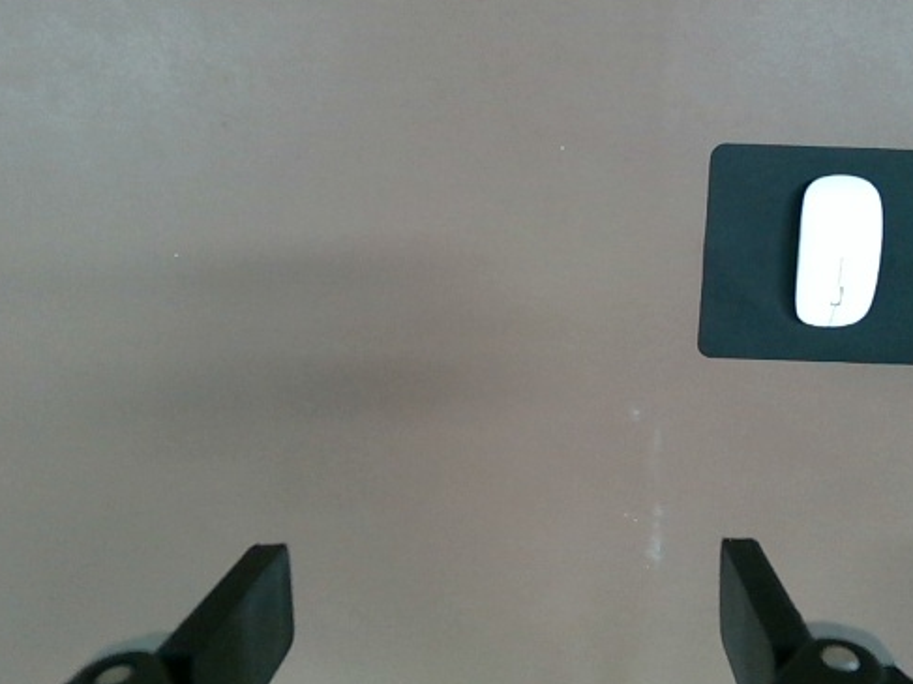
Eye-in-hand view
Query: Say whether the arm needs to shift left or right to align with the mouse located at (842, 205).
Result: Right.
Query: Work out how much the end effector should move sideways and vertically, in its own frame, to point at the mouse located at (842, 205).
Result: Right: 215 mm, then up: 84 mm.
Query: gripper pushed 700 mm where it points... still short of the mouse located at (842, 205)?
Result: Nope.
